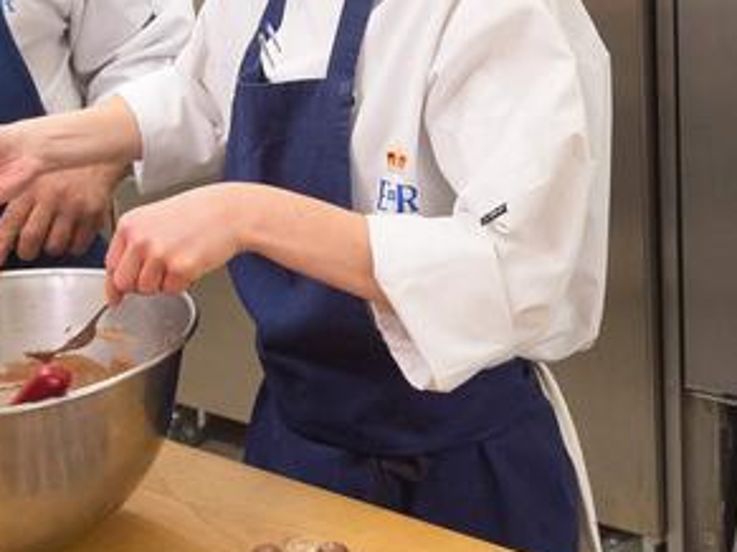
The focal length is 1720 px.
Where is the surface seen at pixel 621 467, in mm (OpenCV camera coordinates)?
(477, 360, 3265)

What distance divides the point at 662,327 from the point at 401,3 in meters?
1.61

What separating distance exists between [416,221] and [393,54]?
209 mm

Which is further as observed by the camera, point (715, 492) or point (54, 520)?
point (715, 492)

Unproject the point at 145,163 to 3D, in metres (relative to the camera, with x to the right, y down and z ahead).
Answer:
(-0.26, -0.13, 1.99)

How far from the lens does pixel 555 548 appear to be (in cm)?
189

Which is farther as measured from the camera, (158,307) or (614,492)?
(614,492)

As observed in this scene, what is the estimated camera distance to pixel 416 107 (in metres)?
1.63

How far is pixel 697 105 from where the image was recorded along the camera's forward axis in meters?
2.94

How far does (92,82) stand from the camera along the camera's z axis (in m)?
2.45

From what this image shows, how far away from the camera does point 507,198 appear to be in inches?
59.5

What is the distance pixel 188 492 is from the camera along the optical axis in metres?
1.68

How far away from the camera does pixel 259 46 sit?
71.7 inches

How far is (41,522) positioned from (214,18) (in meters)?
0.71

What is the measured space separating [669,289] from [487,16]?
63.1 inches

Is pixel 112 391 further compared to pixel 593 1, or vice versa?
pixel 593 1

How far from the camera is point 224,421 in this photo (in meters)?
4.15

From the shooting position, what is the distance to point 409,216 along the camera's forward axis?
1557mm

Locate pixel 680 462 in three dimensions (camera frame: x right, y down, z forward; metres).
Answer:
(0.58, 0.35, 3.22)

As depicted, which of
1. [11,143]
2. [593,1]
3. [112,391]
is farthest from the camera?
[593,1]

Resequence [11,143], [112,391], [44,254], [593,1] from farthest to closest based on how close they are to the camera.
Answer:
[593,1] → [44,254] → [11,143] → [112,391]

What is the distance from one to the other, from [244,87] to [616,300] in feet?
4.91

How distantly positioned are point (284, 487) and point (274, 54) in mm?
457
